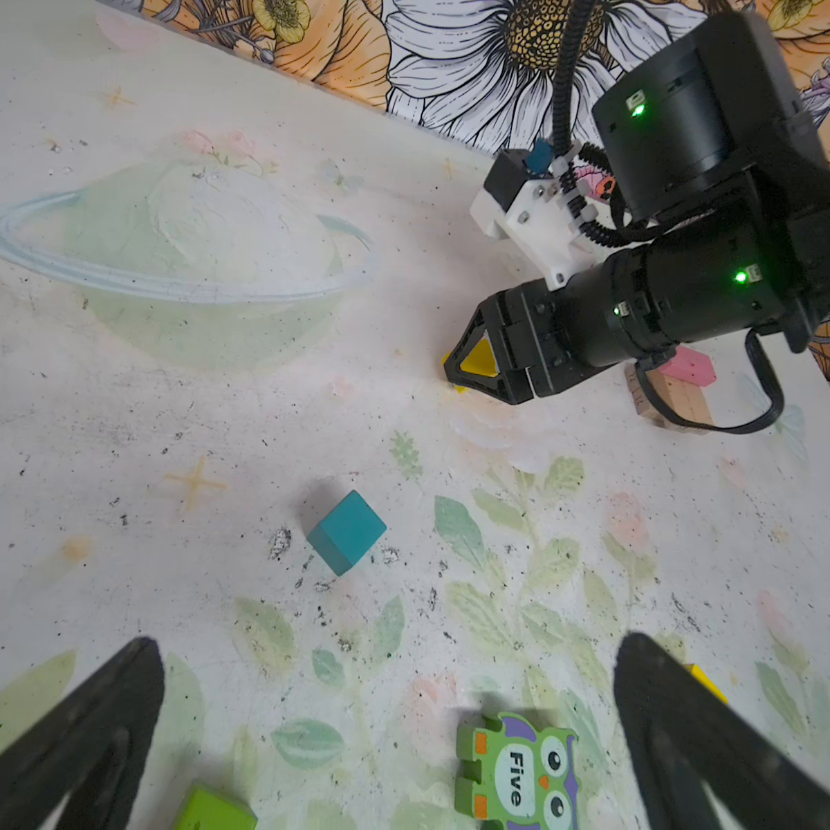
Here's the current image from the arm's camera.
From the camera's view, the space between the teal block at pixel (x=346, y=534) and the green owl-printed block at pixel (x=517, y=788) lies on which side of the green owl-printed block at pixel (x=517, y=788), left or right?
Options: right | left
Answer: left
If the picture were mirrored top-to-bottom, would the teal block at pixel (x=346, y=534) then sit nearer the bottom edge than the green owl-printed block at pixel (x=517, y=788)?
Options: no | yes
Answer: yes
